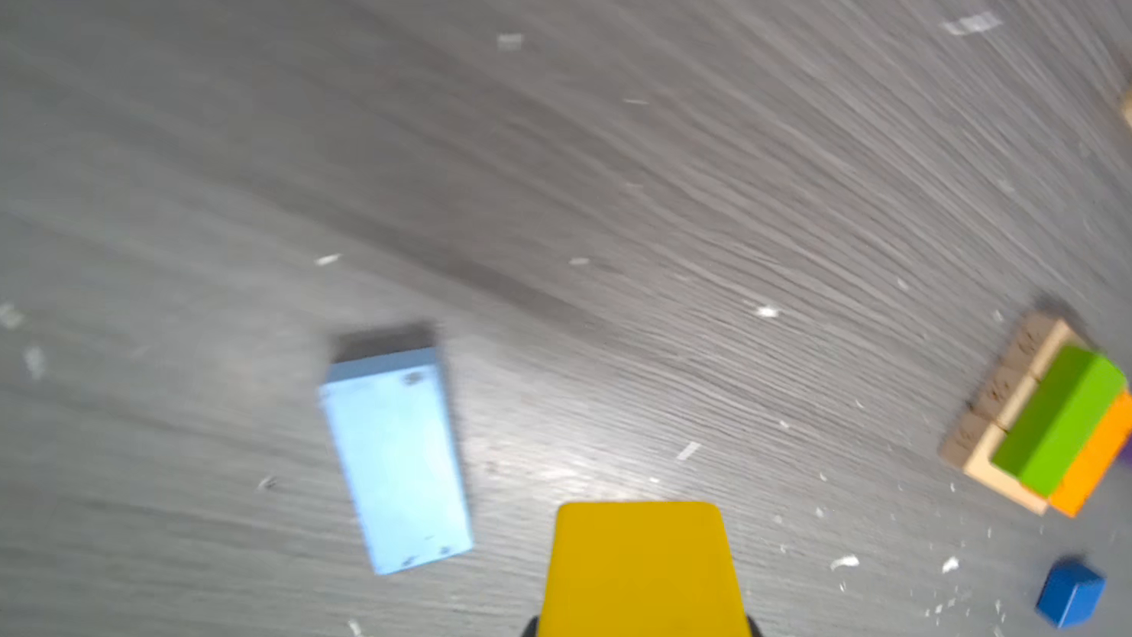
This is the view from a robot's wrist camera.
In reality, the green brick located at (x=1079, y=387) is 3.0cm wide.
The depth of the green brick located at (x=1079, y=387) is 21.7cm.
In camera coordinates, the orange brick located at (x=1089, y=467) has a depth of 24.0cm.
